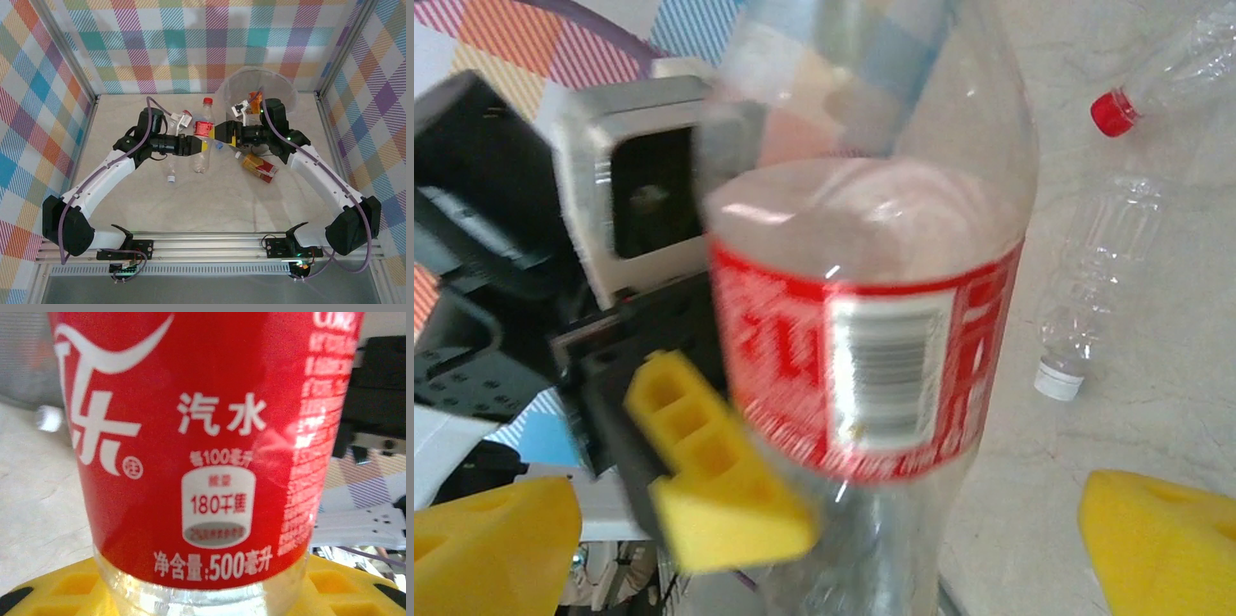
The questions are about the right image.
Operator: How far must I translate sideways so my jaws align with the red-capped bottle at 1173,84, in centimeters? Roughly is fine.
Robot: 25 centimeters right
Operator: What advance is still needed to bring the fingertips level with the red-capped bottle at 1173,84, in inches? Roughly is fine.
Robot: approx. 12 inches
